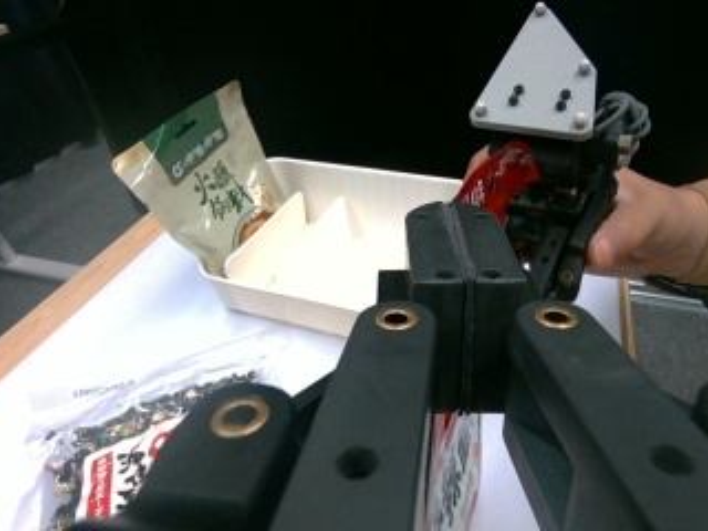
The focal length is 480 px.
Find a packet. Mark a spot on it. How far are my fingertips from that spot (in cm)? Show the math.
Where the fingertips would meet: pixel (437, 245), depth ≈ 10.8 cm
Packet: pixel (195, 171), depth ≈ 40.7 cm
Forward = object depth - fingertip depth = 40.7 - 10.8 = 29.9 cm
Right of the fingertips ≈ -19.2 cm
Down from the fingertips ≈ -7.6 cm
Total distance = √(forward² + right² + down²) = √(29.9² + (-19.2)² + (-7.6)²) = 36.3 cm
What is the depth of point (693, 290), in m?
0.344
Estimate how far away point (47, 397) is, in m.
0.384
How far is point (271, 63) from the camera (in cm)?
83.2
